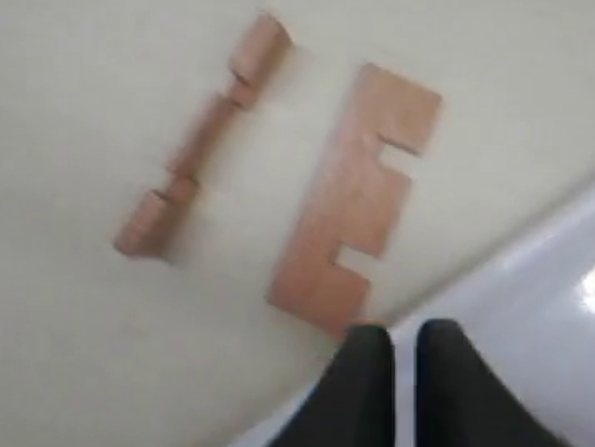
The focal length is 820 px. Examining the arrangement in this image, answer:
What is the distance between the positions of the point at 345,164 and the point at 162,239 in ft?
0.188

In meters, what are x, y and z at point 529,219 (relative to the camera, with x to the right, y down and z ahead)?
(0.068, -0.001, 0.235)

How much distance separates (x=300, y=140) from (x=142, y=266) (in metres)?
0.060

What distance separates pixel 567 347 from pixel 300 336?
0.253ft

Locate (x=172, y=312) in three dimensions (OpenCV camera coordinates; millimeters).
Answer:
(-36, 26, 248)

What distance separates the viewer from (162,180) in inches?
9.79

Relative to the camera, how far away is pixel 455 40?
23.9 centimetres

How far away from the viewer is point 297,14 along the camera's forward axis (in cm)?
24.4

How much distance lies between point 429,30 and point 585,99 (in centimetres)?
5.0

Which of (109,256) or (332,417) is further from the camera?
(109,256)

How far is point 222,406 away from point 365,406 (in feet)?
0.528

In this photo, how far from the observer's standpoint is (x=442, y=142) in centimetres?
23.9

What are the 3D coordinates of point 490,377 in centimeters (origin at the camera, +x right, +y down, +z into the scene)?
(2.3, 1.8, 9.6)

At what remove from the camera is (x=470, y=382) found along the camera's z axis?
0.094m

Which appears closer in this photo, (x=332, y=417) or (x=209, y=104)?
(x=332, y=417)

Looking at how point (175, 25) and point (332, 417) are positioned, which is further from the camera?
point (175, 25)

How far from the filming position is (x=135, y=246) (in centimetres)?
22.5

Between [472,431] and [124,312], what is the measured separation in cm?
18.0

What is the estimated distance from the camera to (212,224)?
0.247 meters

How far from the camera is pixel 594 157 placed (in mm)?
233

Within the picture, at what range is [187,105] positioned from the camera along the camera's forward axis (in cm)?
24.8
